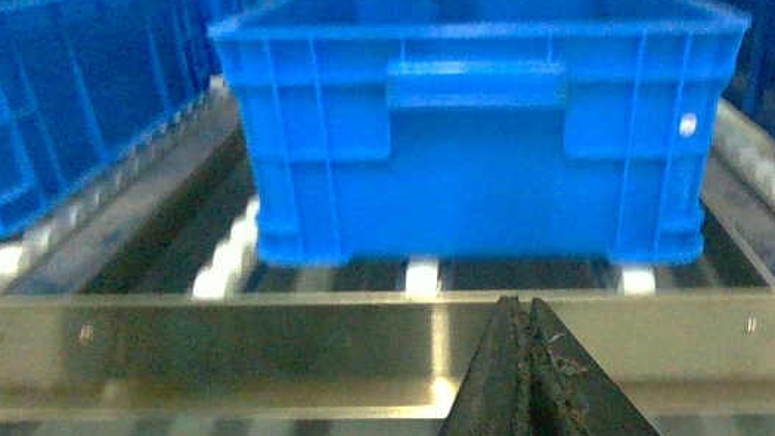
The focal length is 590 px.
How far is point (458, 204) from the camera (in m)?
0.387
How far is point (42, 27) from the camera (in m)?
0.481
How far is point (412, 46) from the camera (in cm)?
33.3
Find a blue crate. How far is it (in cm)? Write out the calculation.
Location: (477, 107)
Edge pixels: (238, 101), (716, 99)
Span in pixels = sqrt((716 - 238)^2 + (101 - 99)^2) = 478 px
Actual span: about 28.8 cm
Depth = focal length * actual span / span in pixels = 590 * 28.8 / 478 = 35.5 cm
